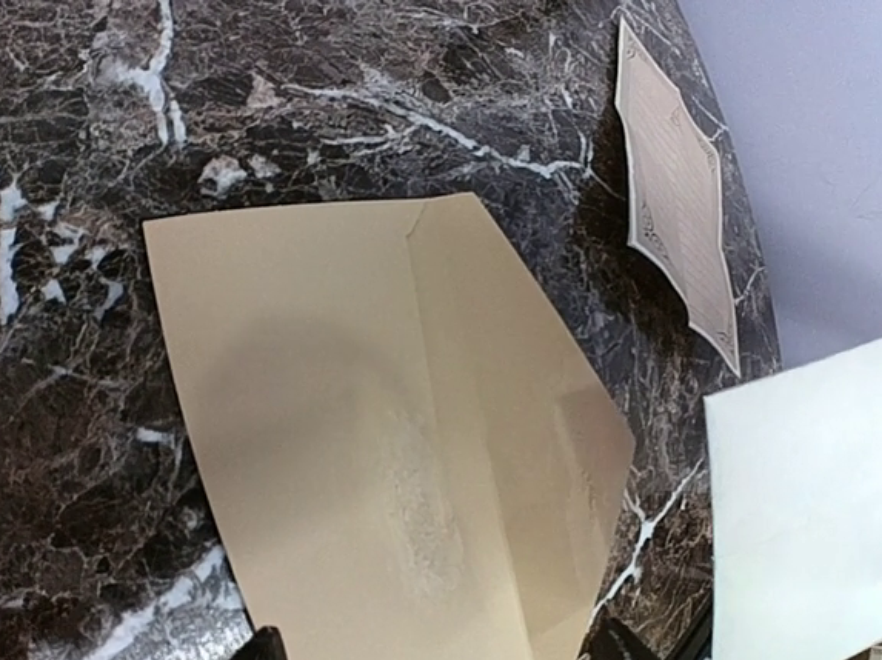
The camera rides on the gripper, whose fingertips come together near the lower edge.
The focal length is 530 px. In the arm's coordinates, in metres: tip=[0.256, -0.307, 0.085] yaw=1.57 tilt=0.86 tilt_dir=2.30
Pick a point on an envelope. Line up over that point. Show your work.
Envelope: pixel (413, 446)
Spot straight below the gripper: (282, 573)
Offset right in the image ≈ 0.051 m
Offset up in the image ≈ 0.038 m
Image right, in the arm's axes = (cos(yaw), sin(yaw)) = (cos(1.57), sin(1.57)) = (0.001, 1.000)
Image up, in the arm's axes = (-sin(yaw), cos(yaw)) = (-1.000, 0.001)
Move = offset right × image right + offset up × image up = 0.051 × (0.001, 1.000) + 0.038 × (-1.000, 0.001) = (-0.038, 0.051) m
Target = tip + move = (0.256, -0.307) + (-0.038, 0.051) = (0.218, -0.256) m
Length of the move = √((-0.038)² + 0.051²) = 0.064 m
Already lined up (within 0.02 m)? 0.064 ≥ 0.02, so no
